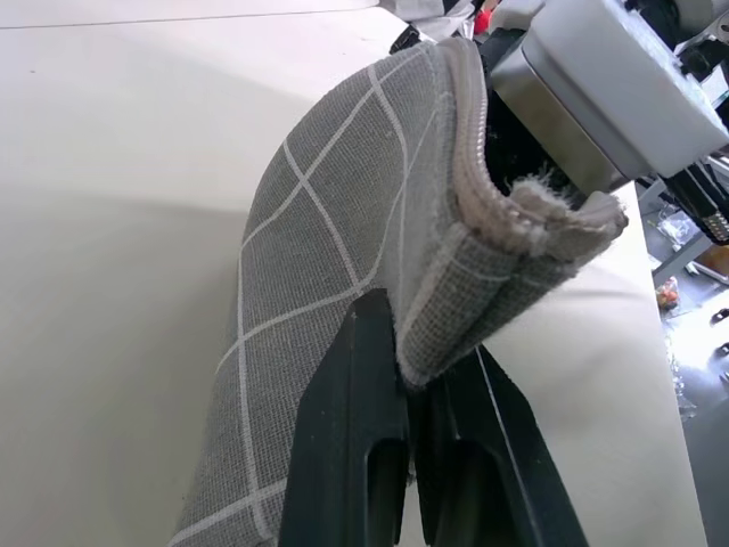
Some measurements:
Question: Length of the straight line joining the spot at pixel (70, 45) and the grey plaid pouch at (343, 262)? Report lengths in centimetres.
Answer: 26.9cm

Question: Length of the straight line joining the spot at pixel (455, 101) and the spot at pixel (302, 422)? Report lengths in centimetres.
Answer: 5.8cm

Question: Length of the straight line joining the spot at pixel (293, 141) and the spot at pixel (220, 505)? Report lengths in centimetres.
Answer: 10.1cm

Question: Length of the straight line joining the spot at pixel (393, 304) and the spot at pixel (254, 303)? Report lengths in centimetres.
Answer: 5.8cm

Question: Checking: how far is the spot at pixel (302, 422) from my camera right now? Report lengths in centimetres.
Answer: 6.0cm

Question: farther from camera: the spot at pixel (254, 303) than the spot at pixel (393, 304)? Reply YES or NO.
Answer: YES

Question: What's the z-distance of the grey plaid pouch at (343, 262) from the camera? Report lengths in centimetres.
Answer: 11.2cm

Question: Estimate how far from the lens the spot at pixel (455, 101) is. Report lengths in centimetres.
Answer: 7.8cm

